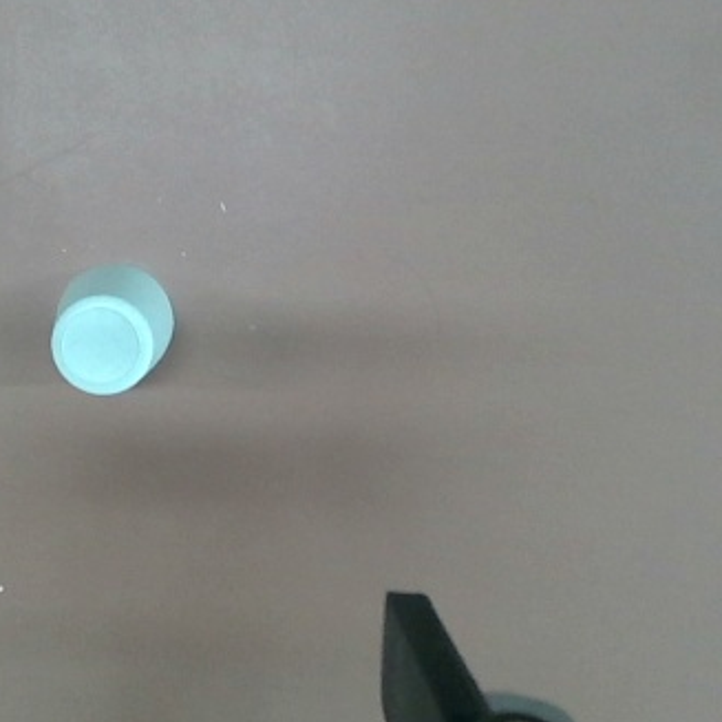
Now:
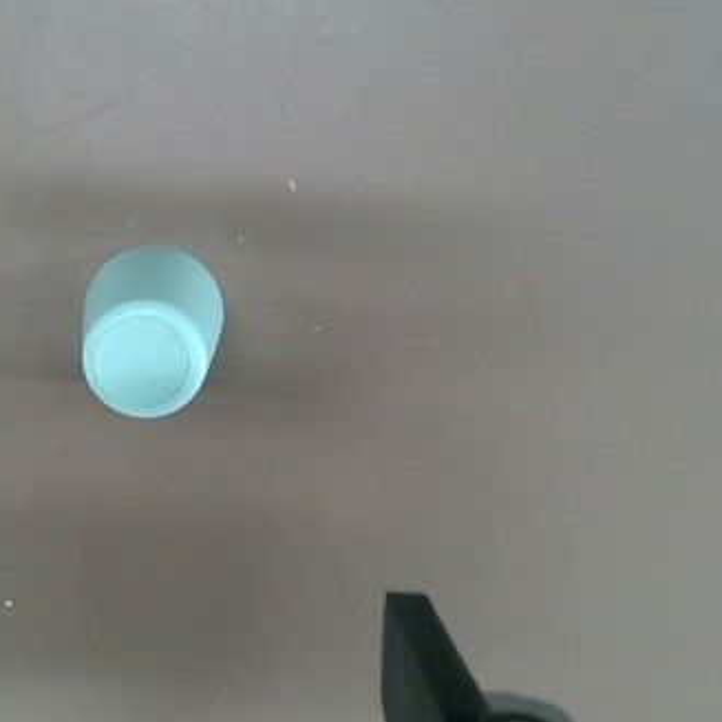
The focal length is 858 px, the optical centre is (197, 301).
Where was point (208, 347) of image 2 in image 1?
[158, 338]
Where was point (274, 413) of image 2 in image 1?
[222, 404]
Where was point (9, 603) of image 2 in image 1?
[2, 589]
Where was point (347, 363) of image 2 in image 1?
[281, 356]
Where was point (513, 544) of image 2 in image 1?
[439, 512]
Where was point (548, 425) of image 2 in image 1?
[457, 402]
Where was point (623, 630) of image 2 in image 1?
[546, 588]
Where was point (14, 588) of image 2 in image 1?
[5, 575]
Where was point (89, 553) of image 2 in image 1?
[69, 539]
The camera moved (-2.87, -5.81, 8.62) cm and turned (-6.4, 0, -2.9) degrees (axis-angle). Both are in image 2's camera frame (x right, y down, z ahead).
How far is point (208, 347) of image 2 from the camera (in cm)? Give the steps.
Same point in image 1: (158, 338)
Lens distortion: small
Corrected for the turn = (158, 338) rotated by (6.4, 0, 2.9) degrees = (159, 240)
Shift in y = 240 − 347 = -107 px
Pixels from centre = 240 − 301 = -61 px
Depth = (focal length × move down − pixels from centre × move ahead) / shift = (858 × (-5.81) − (-61) × 8.62) / (-107) = (-4984.98 − (-525.82)) / (-107) = -4459.16 / (-107) = 41.7 cm
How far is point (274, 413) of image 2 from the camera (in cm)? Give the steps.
Same point in image 1: (222, 404)
Lens distortion: small
Corrected for the turn = (222, 404) rotated by (6.4, 0, 2.9) degrees = (219, 309)
Shift in y = 309 − 413 = -104 px
Pixels from centre = 309 − 301 = 8 px
Depth = (focal length × move down − pixels from centre × move ahead) / shift = (858 × (-5.81) − 8 × 8.62) / (-104) = (-4984.98 − 68.96) / (-104) = -5053.94 / (-104) = 48.6 cm
